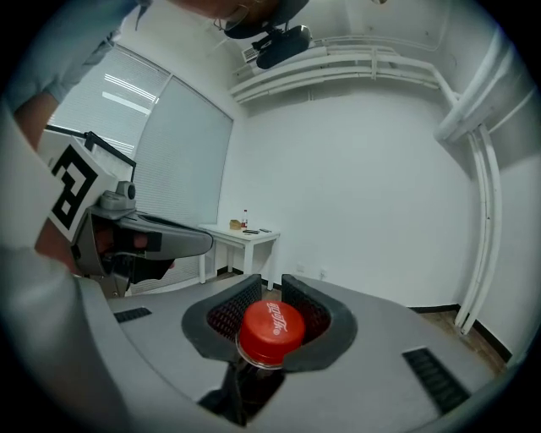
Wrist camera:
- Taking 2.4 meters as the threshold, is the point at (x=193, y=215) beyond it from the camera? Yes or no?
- No
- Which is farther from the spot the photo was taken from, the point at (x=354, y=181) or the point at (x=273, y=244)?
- The point at (x=273, y=244)
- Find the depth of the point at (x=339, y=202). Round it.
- 1.2 meters
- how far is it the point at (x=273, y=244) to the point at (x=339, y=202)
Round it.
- 0.9 meters
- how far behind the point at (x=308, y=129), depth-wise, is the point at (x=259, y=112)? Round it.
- 0.4 meters
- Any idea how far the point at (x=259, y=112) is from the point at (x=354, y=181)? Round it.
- 1.8 meters
